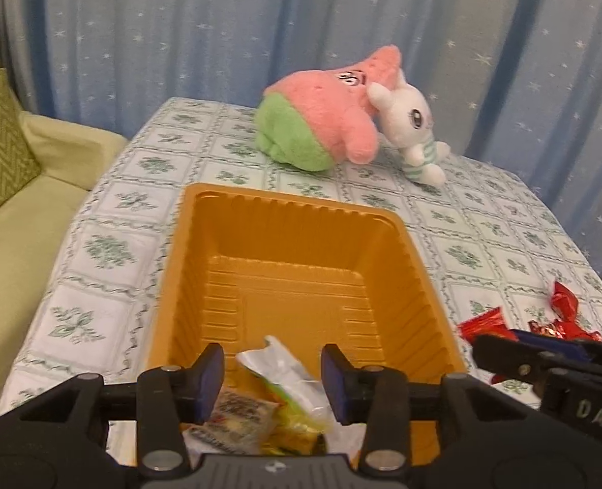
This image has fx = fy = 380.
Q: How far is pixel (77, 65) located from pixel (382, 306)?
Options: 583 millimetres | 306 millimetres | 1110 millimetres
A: 1110 millimetres
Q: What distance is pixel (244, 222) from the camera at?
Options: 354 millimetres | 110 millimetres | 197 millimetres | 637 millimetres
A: 354 millimetres
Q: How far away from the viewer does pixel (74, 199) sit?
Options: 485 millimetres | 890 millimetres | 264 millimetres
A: 890 millimetres
